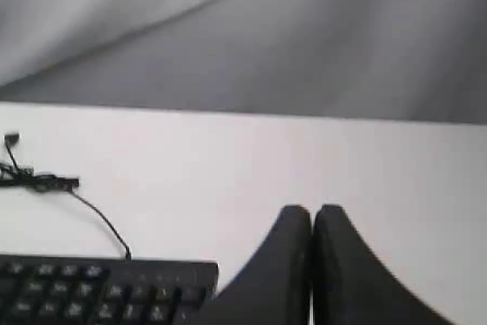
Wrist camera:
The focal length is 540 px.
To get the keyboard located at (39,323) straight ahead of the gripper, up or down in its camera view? Down
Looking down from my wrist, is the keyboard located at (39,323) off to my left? Yes
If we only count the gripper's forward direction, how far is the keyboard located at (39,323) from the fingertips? Approx. 21.7 cm
